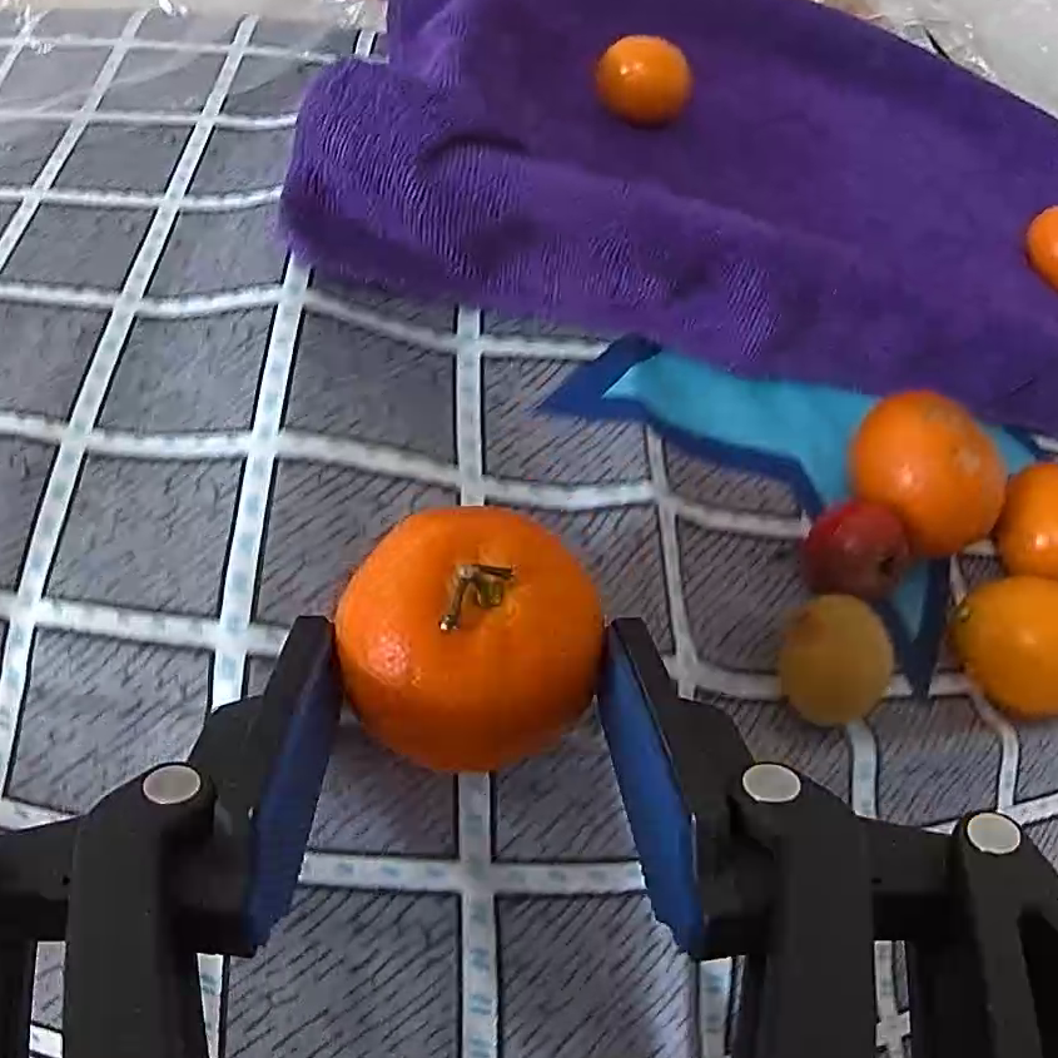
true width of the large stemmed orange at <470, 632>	3.7 centimetres
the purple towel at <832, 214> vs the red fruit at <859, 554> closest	the red fruit
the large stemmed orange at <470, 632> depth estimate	9.8 centimetres
